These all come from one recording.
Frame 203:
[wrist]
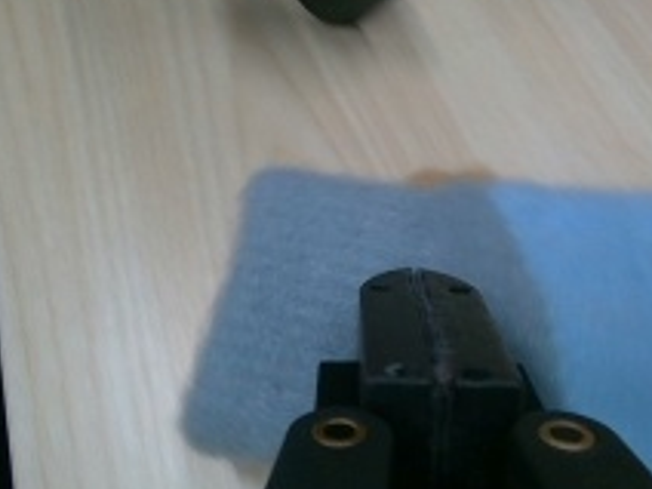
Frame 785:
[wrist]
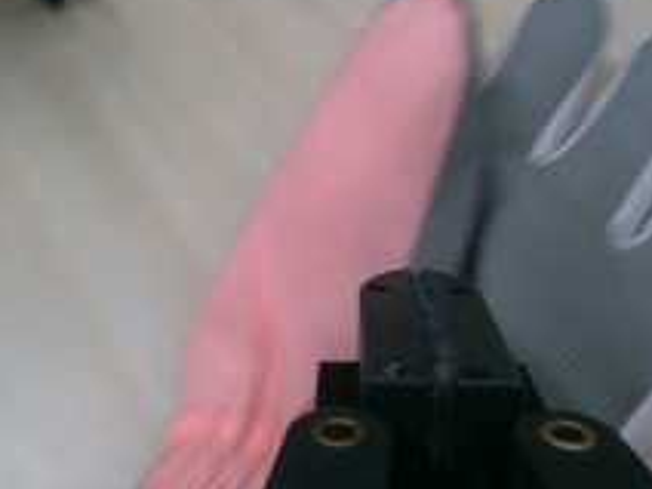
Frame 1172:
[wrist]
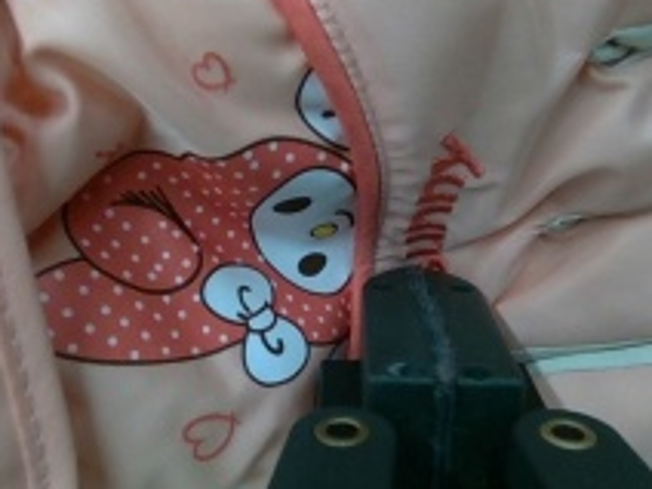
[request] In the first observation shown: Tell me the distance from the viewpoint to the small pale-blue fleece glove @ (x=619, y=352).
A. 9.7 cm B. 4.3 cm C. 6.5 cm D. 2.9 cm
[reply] A
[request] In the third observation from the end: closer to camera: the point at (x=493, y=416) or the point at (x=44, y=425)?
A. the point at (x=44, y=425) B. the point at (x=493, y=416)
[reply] B
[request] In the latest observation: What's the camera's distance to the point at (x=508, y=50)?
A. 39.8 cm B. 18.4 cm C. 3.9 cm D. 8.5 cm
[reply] D
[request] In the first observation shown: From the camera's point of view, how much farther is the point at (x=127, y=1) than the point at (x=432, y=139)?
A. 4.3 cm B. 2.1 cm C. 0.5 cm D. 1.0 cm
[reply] A
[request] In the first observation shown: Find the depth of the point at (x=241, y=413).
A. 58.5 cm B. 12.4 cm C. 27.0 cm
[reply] B
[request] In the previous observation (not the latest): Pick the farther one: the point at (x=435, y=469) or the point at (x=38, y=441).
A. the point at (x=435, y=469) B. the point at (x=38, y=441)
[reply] B
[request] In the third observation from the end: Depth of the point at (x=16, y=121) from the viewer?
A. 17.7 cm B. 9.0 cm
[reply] A
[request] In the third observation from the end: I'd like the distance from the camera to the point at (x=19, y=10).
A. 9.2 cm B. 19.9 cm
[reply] B
